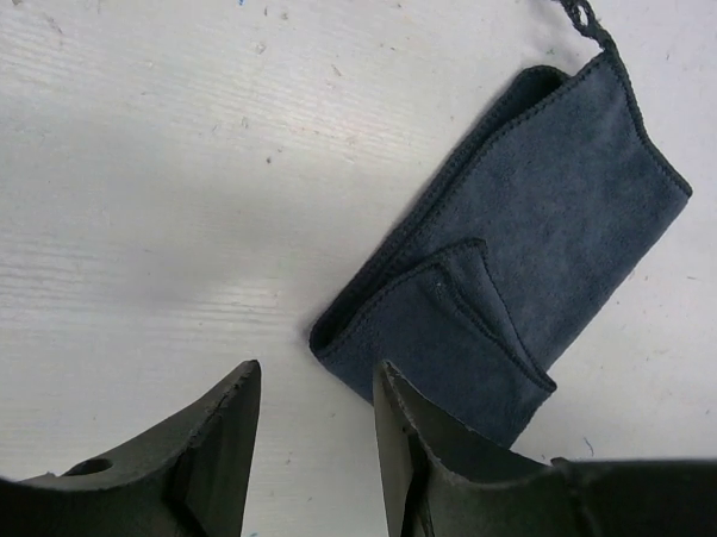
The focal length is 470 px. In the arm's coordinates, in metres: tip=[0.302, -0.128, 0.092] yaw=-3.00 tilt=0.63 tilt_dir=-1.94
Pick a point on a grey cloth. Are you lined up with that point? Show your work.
Grey cloth: pixel (535, 219)
Spot straight below the gripper: (266, 292)
Error right in the image: about 0.151 m
Error up in the image: about 0.029 m
Image right, in the arm's axes = (cos(yaw), sin(yaw)) = (cos(-3.00), sin(-3.00)) = (-0.990, -0.141)
Image up, in the arm's axes = (-sin(yaw), cos(yaw)) = (0.141, -0.990)
Move = error right * image right + error up * image up = 0.151 * (-0.990, -0.141) + 0.029 * (0.141, -0.990) = (-0.145, -0.050) m
Target = tip + move = (0.302, -0.128) + (-0.145, -0.050) = (0.157, -0.178) m
Distance to move = sqrt((-0.145)^2 + (-0.050)^2) = 0.153 m
Lined up (within 0.02 m)? 0.153 >= 0.02, so no
